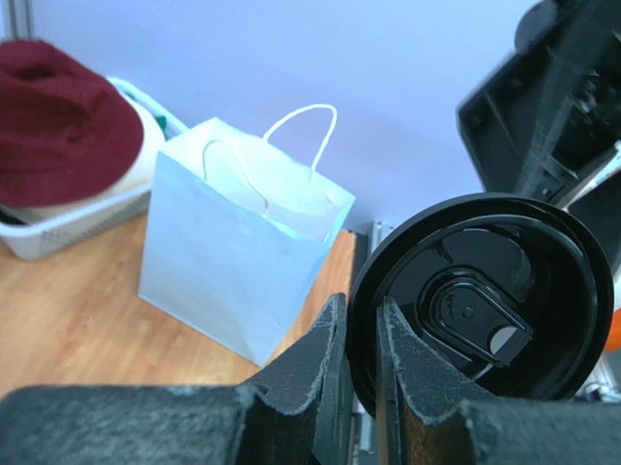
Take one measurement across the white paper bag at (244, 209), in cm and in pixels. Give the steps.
Real size ≈ 20.8 cm
Edge pixels: (157, 166), (327, 251)
Apparent size = √((327 − 157)² + (251 − 166)²) = 190 px
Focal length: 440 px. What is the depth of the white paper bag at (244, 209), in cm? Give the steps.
Depth = focal length × real size / apparent size = 440 × 20.8 / 190 = 48.2 cm
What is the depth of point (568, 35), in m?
0.214
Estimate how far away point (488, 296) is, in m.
0.158
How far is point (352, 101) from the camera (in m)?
0.792
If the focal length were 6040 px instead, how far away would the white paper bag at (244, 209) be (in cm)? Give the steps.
Depth = focal length × real size / apparent size = 6040 × 20.8 / 190 = 661.2 cm
